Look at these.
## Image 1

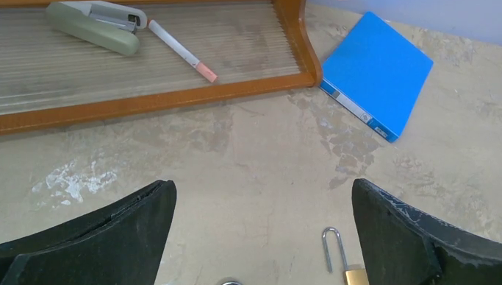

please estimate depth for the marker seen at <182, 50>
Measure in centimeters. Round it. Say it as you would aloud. Forty-two centimetres.
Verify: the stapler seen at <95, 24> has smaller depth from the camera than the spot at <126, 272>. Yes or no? No.
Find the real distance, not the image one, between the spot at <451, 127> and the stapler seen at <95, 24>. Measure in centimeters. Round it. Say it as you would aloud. Fifty-six centimetres.
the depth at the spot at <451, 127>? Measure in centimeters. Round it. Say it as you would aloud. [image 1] Fifty-two centimetres.
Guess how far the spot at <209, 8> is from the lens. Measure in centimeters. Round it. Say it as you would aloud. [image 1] Forty-nine centimetres.
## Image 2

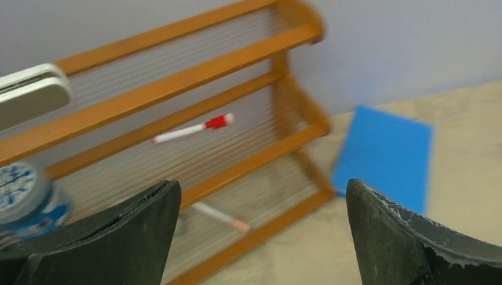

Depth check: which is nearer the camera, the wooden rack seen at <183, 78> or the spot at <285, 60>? The wooden rack seen at <183, 78>.
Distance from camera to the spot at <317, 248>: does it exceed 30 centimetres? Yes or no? Yes.
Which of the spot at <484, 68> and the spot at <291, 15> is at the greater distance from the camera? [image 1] The spot at <484, 68>.
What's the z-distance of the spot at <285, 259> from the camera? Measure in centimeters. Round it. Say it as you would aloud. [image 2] Forty-nine centimetres.
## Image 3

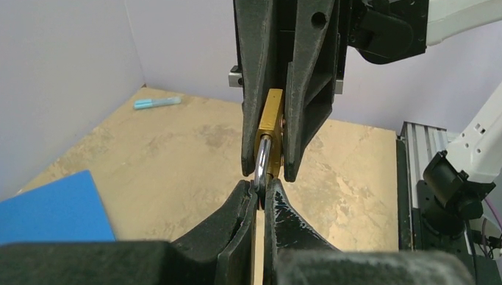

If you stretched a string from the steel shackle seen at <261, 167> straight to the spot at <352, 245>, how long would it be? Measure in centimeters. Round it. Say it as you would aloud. Forty-five centimetres.
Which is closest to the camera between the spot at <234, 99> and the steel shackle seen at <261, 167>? The steel shackle seen at <261, 167>.
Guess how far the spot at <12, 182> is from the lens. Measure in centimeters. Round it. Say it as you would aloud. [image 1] Thirty-five centimetres.
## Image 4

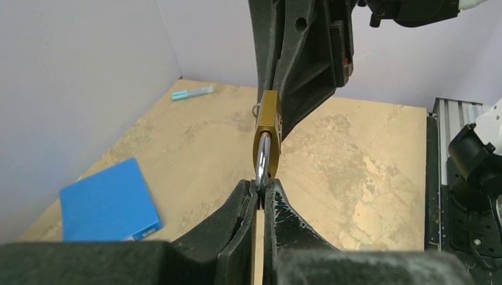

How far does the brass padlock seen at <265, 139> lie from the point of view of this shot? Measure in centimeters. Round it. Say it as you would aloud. Fourteen centimetres.
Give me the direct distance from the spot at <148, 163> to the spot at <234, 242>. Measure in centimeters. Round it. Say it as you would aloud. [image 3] Sixty-five centimetres.
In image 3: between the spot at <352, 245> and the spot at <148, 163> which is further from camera The spot at <148, 163>.
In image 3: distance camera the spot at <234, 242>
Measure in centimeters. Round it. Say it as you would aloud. Eight centimetres.
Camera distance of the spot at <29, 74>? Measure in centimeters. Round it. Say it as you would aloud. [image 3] Sixty-two centimetres.
